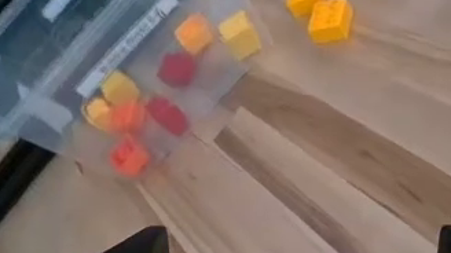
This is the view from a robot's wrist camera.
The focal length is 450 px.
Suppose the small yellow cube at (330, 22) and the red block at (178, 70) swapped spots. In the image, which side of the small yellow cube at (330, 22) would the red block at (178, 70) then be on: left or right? Right.
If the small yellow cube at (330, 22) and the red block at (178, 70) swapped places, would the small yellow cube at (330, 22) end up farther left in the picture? Yes.
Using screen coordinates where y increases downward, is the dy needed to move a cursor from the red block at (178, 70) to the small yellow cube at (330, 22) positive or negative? Negative.
